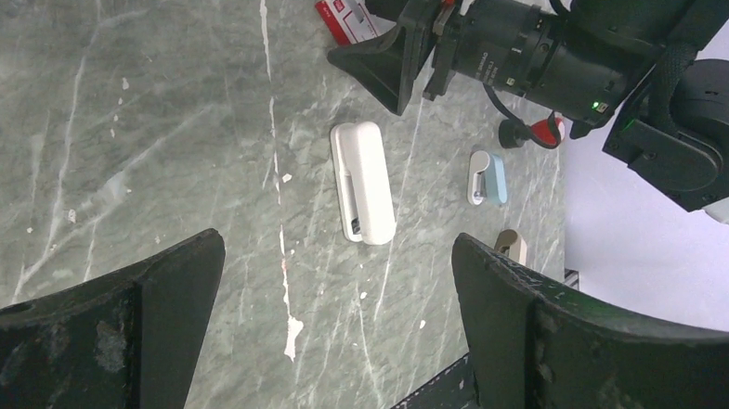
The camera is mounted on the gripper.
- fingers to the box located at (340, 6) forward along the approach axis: 25.2 centimeters
